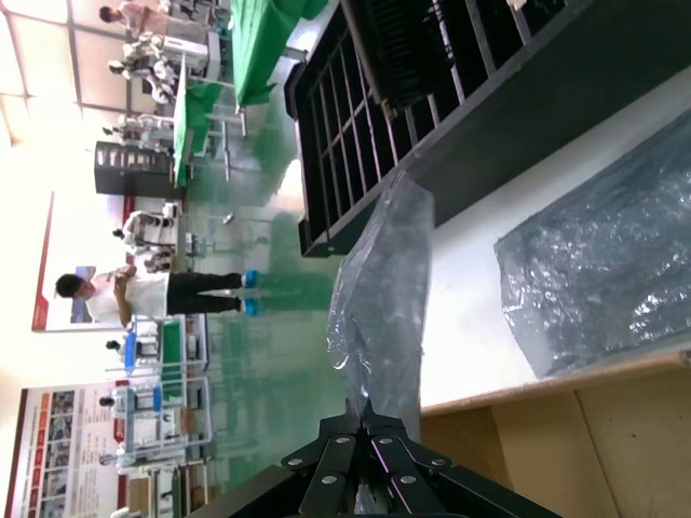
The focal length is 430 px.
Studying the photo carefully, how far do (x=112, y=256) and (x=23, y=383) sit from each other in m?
2.279

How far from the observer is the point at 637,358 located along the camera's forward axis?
348 millimetres

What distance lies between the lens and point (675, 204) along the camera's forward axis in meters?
0.342

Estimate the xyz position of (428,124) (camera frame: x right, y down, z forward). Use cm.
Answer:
(9.7, -15.0, 48.0)

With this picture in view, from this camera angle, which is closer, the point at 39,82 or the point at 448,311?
the point at 448,311

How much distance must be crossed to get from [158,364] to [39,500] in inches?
90.81

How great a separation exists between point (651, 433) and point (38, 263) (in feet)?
26.926

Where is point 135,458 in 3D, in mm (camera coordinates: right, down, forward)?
(-2848, 2768, 5768)

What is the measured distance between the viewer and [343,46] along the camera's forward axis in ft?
2.116

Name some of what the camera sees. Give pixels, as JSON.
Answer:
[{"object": "white shirt", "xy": [150, 295]}]

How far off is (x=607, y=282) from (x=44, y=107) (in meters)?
8.686

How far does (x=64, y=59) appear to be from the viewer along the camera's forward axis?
20.730 feet

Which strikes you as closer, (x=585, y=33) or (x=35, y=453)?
(x=585, y=33)

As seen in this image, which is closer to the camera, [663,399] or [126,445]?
[663,399]

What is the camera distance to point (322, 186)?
687 millimetres

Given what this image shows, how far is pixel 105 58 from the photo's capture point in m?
6.412

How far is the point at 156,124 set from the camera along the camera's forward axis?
20.573 ft

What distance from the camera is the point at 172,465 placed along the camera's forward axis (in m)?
5.697
